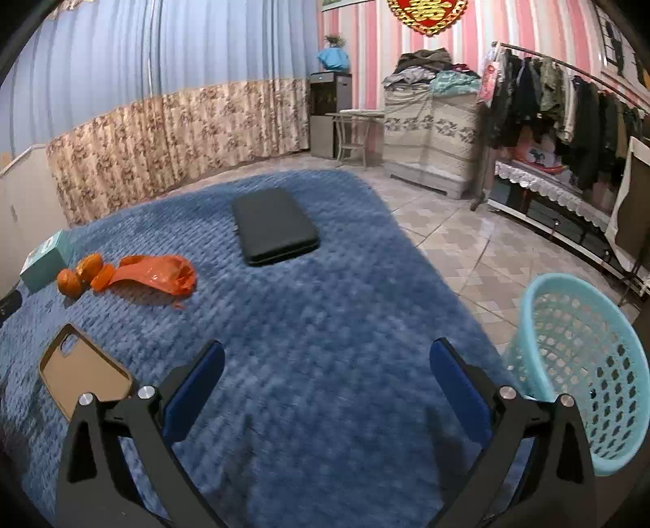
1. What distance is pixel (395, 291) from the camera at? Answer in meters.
I'd estimate 0.207 meters.
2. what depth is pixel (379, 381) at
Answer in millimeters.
142 millimeters, roughly.
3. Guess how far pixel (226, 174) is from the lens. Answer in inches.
That's 90.7 inches.
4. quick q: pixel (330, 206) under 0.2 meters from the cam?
no
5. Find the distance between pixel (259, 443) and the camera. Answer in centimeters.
11.2 centimeters from the camera.
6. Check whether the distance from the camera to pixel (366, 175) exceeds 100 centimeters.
yes
